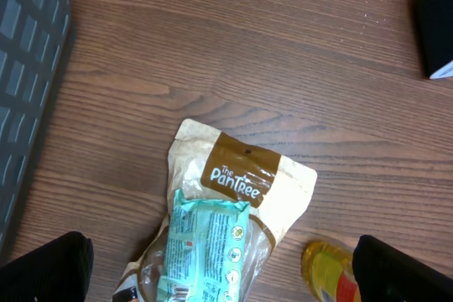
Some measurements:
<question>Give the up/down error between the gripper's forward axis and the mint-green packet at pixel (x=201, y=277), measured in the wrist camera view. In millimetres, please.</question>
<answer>Down: 138 millimetres.</answer>
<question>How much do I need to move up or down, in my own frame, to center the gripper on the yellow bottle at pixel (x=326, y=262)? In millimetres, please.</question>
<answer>Down: 140 millimetres.</answer>
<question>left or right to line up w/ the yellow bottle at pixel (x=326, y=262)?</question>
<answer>Right.</answer>
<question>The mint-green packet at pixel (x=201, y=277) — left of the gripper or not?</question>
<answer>Yes.</answer>
